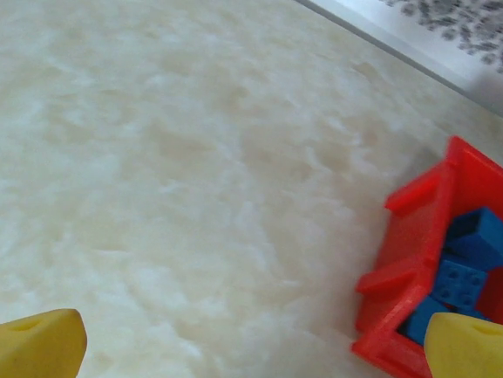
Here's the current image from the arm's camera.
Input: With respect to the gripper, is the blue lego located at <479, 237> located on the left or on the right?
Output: right
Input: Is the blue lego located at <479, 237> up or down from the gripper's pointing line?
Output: down
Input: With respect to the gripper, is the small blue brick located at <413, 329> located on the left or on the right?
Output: right
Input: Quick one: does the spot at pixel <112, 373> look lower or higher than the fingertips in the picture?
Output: lower
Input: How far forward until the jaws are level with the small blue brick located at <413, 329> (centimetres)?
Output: 10.7
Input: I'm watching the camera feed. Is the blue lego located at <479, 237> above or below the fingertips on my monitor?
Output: above
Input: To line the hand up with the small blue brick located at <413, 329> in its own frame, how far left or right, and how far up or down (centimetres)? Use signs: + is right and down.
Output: [11.1, 11.2]
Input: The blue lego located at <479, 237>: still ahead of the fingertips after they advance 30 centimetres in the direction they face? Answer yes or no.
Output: no
